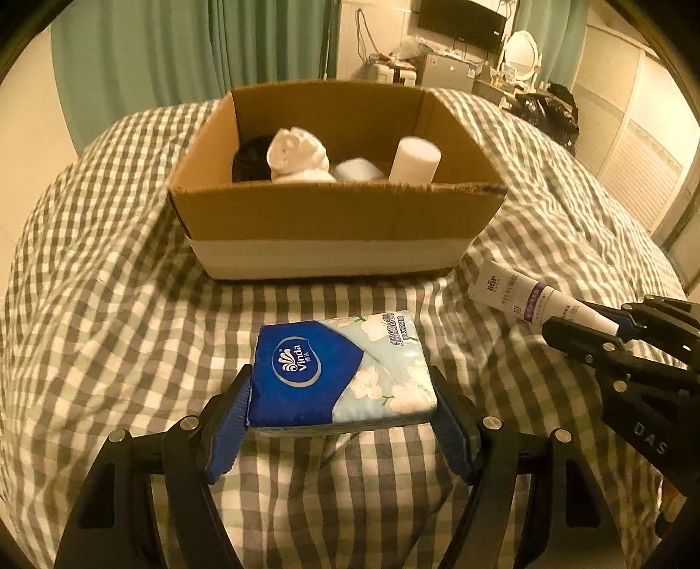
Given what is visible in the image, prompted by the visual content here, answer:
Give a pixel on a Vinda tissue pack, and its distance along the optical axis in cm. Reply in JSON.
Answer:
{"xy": [343, 372], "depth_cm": 9.8}

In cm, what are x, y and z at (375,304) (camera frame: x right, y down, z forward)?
(2.8, 0.4, 21.1)

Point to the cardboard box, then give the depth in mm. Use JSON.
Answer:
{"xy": [337, 219], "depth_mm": 153}

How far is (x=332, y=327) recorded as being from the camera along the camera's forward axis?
112 millimetres

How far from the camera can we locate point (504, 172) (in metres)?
0.266

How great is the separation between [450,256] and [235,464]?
20.9cm

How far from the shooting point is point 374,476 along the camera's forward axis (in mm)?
134

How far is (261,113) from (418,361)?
0.957 ft

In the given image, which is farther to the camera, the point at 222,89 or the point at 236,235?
the point at 222,89

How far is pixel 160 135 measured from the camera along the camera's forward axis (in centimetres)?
24.9

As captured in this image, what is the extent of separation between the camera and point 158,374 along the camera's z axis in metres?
0.133

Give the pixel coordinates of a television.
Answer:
(461, 20)

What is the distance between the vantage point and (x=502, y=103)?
4.294 feet

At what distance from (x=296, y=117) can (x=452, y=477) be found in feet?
1.162

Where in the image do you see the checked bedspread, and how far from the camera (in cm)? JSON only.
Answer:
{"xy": [109, 306], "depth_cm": 14.5}

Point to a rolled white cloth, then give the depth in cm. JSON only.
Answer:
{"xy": [298, 156], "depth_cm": 20.9}

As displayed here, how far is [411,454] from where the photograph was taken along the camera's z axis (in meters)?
0.141

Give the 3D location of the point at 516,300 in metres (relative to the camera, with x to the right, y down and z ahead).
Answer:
(0.119, 0.001, 0.155)

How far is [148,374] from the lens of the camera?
12.8 cm

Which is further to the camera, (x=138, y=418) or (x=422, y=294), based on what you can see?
(x=422, y=294)

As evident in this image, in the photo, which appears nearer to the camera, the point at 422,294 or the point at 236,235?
the point at 236,235

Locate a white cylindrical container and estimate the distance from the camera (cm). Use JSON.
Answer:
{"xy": [414, 159], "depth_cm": 16.6}

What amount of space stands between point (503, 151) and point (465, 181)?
181 millimetres
